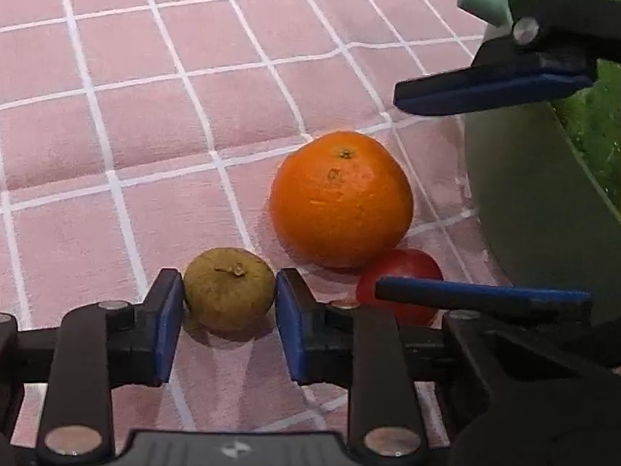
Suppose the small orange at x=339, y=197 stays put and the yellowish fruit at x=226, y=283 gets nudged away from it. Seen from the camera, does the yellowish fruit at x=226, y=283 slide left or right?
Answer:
Left
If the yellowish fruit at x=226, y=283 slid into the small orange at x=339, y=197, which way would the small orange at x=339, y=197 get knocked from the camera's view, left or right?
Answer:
Right
